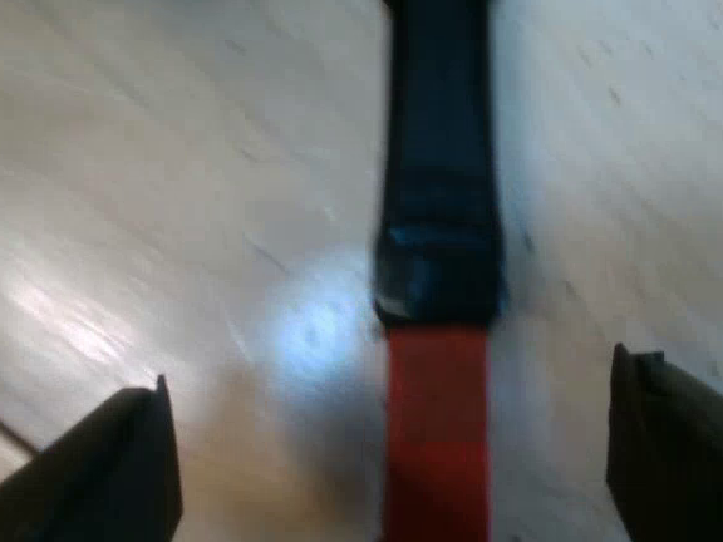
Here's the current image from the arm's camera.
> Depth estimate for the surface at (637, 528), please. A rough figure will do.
about 105 mm
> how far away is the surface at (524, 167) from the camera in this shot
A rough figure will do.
about 170 mm
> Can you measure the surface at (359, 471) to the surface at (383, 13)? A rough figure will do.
about 101 mm
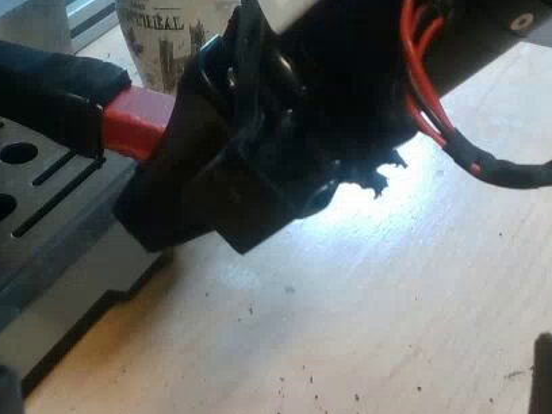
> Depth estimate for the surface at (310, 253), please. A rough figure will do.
about 430 mm
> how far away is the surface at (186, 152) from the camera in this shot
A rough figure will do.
about 252 mm
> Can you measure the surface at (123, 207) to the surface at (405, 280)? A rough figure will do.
about 188 mm
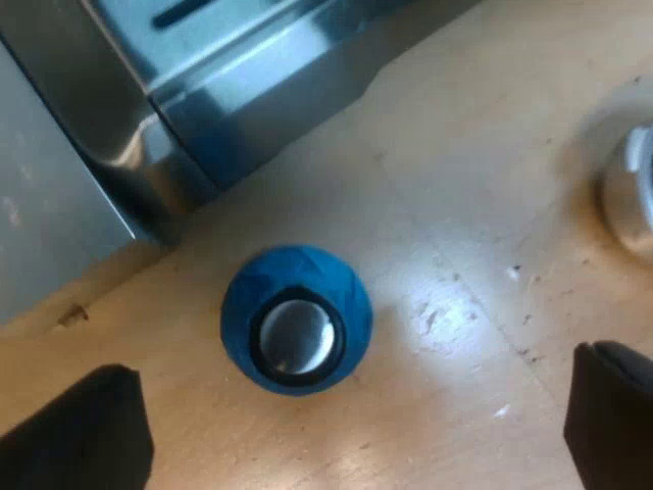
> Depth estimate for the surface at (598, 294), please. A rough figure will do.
about 222 mm
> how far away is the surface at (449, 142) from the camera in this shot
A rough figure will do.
about 221 mm
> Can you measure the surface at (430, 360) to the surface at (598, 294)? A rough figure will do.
about 65 mm
